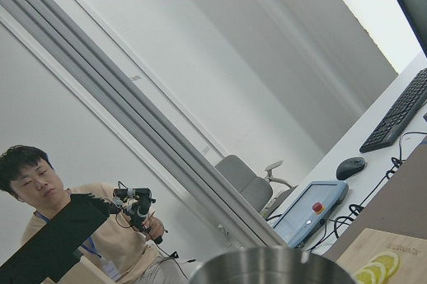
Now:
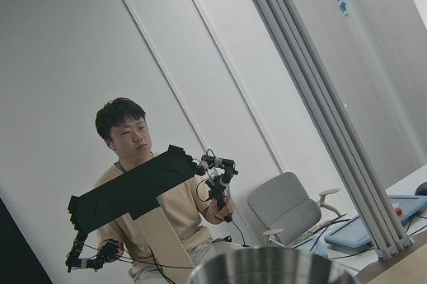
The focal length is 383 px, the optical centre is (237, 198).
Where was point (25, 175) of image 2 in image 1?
out of view
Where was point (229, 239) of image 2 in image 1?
[176, 255]
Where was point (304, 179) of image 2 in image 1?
[247, 156]
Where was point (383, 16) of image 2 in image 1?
out of view
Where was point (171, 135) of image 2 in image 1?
[98, 151]
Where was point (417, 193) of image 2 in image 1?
[338, 175]
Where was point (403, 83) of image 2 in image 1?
[319, 37]
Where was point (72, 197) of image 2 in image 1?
out of view
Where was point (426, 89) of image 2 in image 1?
[342, 38]
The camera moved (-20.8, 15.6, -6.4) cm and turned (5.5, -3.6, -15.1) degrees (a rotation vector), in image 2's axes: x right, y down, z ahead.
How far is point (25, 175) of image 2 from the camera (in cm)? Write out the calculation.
Match in image 1: out of view, so can't triangulate
Estimated depth ≈ 229.9 cm
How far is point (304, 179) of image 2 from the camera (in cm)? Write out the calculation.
Match in image 1: (247, 156)
Lens distortion: small
Without the rotation = (247, 156) rotated by (-5.5, 3.6, 15.1) degrees = (277, 200)
Parallax in x = 277 − 304 = -27 px
Pixels from centre = 277 − 237 = 40 px
Depth = (focal length × move right − pixels from centre × move ahead) ÷ parallax = (383 × (-20.8) − 40 × (-6.4)) ÷ (-27) = (-7966.4 − (-256)) ÷ (-27) = -7710.4 ÷ (-27) = 285.6 cm
